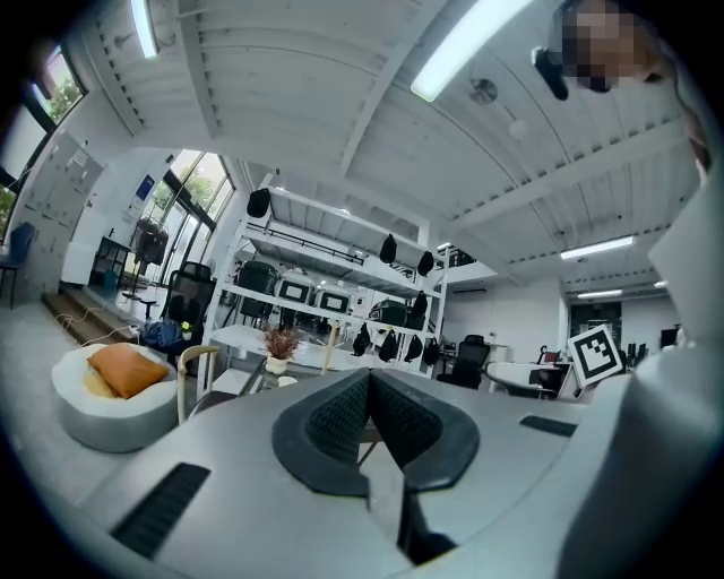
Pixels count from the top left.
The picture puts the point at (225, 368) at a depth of 1.36 m.
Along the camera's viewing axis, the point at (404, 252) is 1.86 m out.
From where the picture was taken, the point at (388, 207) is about 2.21 m away.
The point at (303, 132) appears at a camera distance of 1.54 m.
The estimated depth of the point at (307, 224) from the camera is 1.72 m.
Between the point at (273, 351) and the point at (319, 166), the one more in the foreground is the point at (273, 351).
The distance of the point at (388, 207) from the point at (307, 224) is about 1.14 m.
